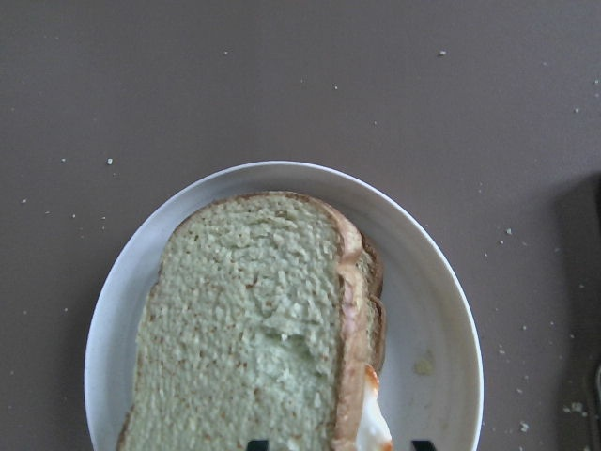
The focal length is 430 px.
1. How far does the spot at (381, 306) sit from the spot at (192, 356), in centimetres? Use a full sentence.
Taking depth into account, the spot at (192, 356) and the spot at (381, 306) are 9.1 cm apart.
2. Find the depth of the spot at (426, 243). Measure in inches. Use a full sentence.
From the viewpoint of this photo, the spot at (426, 243) is 7.9 in away.
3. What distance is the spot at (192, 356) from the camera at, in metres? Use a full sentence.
The range from the camera to the spot at (192, 356) is 0.195 m.
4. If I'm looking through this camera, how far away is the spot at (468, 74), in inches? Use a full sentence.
From the viewpoint of this photo, the spot at (468, 74) is 9.3 in away.
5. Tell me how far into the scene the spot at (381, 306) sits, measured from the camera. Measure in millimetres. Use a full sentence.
The spot at (381, 306) appears at a camera distance of 208 mm.
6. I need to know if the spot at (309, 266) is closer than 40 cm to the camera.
yep
